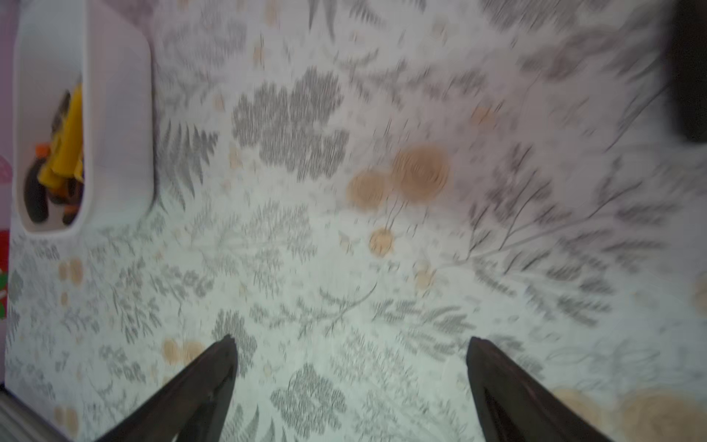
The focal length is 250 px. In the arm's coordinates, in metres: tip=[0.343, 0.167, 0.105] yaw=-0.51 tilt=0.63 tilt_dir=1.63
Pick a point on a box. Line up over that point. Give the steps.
Box: at (114, 114)
Going straight down, the gripper lands at: (396, 297)
Gap right in the image ≈ -0.271 m
Gap up in the image ≈ 0.153 m
Image right, in the arm's axes = (cos(yaw), sin(yaw)) = (cos(-0.51), sin(-0.51)) = (0.873, -0.488)
Image up, in the arm's axes = (-sin(yaw), cos(yaw)) = (0.488, 0.873)
Move = gap right × image right + gap up × image up = -0.271 × (0.873, -0.488) + 0.153 × (0.488, 0.873) = (-0.162, 0.266) m
Target = tip + move = (0.343, 0.167) + (-0.162, 0.266) = (0.181, 0.433) m
Distance to move = √((-0.162)² + 0.266²) = 0.311 m
Lined up before the move (within 0.02 m)? 0.311 ≥ 0.02, so no
